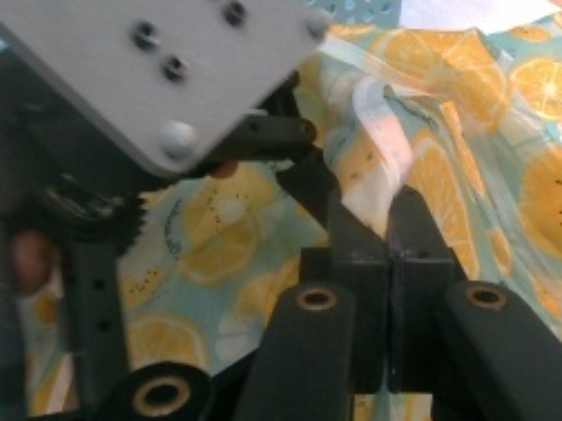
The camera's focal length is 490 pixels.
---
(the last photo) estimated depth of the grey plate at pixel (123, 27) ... 8 cm
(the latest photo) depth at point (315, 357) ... 7 cm
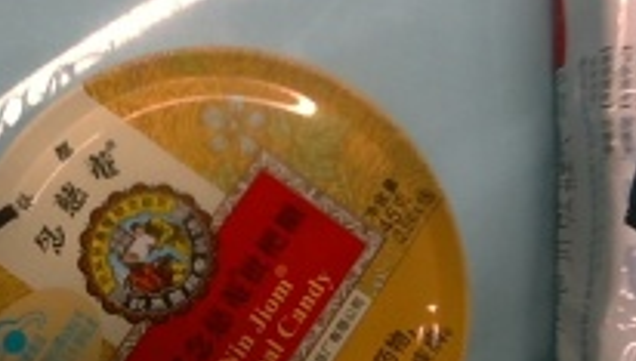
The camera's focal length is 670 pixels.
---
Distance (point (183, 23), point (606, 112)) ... 7 cm
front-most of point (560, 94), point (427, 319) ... Point (427, 319)
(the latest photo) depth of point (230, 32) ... 11 cm
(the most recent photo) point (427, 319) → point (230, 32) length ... 6 cm
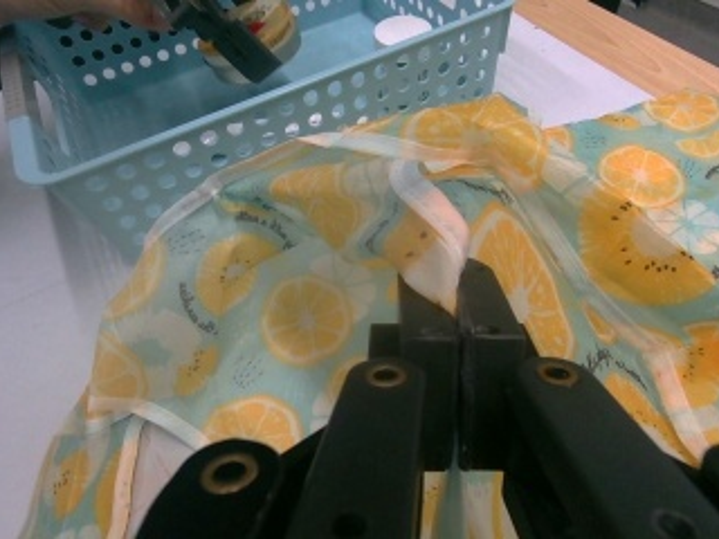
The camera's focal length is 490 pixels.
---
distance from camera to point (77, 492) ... 22 cm
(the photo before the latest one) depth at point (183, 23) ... 11 cm
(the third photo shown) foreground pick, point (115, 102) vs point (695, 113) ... Point (695, 113)
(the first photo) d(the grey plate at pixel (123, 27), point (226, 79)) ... 2 cm
